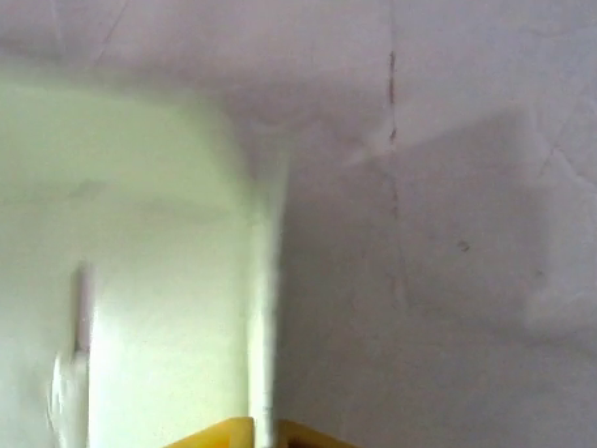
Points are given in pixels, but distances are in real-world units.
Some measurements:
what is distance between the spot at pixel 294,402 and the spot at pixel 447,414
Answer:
29 millimetres
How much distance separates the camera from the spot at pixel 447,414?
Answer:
97 millimetres
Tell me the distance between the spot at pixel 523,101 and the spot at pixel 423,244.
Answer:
31 millimetres
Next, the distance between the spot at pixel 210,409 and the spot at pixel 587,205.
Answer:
80 millimetres
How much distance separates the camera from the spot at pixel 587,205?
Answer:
95 millimetres
